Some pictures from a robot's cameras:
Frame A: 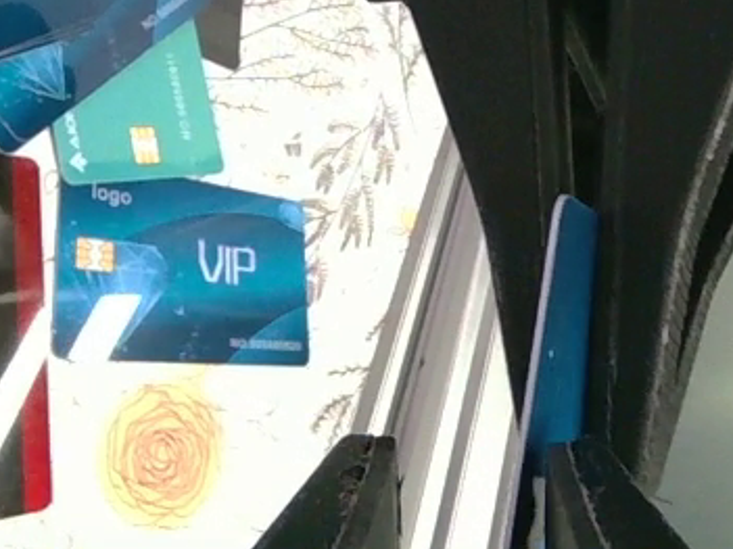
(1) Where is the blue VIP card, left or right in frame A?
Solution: Left.
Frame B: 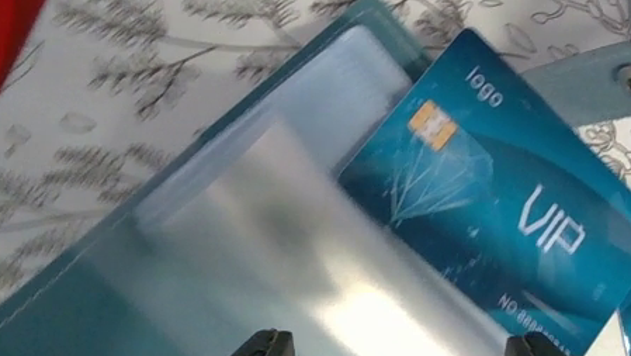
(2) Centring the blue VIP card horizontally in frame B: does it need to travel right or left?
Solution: Left.
